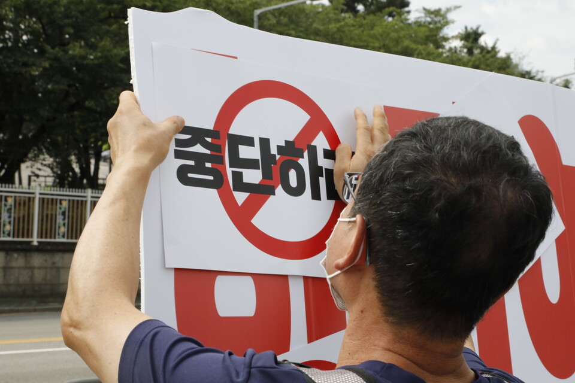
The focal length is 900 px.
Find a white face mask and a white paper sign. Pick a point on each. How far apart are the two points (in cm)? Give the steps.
White face mask: pixel (329, 277), depth ≈ 105.5 cm
White paper sign: pixel (256, 142), depth ≈ 119.7 cm
Offset in the image plane ≈ 19.0 cm
Depth offset = 119.7 − 105.5 = 14.2 cm
Straight-line distance = √(offset in the image plane² + depth offset²) = √(19.0² + 14.2²) = 23.7 cm
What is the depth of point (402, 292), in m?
0.96
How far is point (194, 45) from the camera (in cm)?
118.3
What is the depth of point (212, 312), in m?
1.13
